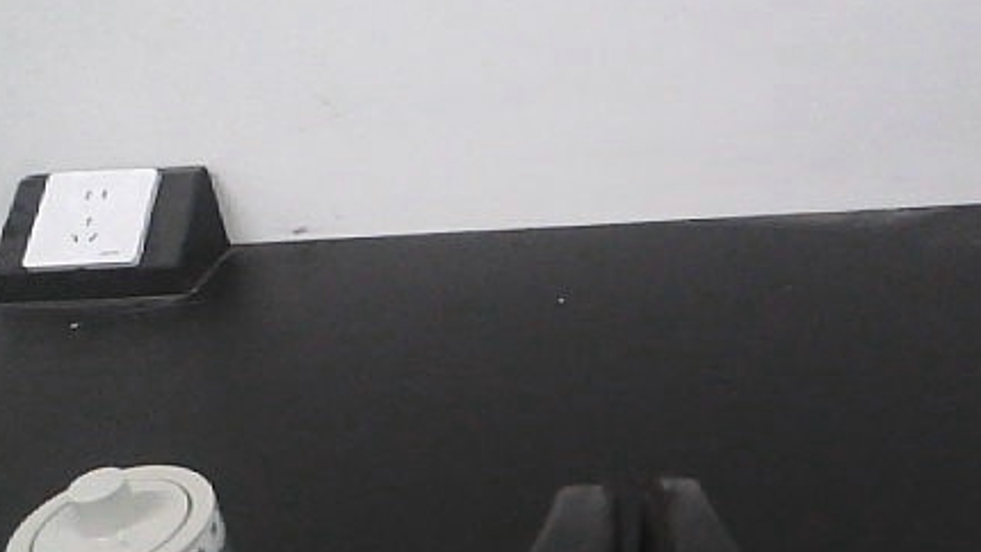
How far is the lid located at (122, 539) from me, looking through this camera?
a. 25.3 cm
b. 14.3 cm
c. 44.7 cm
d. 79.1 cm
c. 44.7 cm
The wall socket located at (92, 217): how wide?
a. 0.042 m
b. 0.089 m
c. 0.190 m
b. 0.089 m
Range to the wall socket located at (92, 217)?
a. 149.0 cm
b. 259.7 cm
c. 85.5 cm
c. 85.5 cm
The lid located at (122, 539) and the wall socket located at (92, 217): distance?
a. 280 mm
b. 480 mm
b. 480 mm
